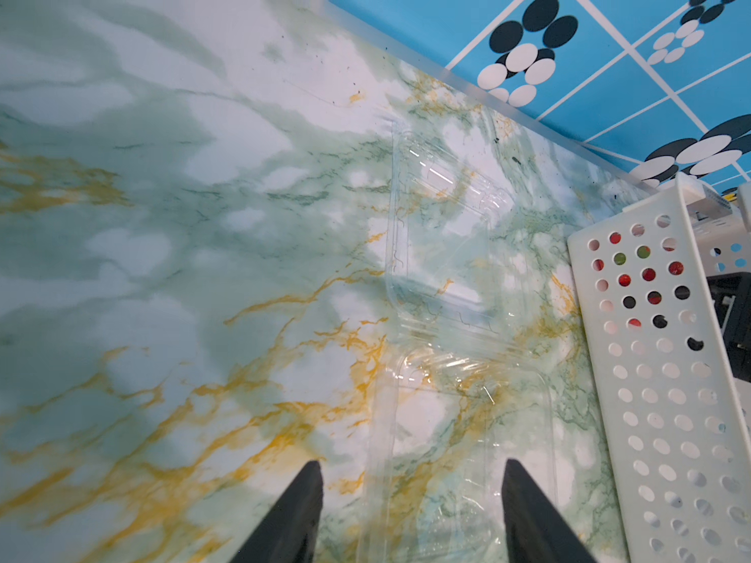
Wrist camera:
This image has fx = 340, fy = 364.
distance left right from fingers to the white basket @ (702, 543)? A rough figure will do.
right by 7 in
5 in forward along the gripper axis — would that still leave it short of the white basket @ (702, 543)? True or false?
false
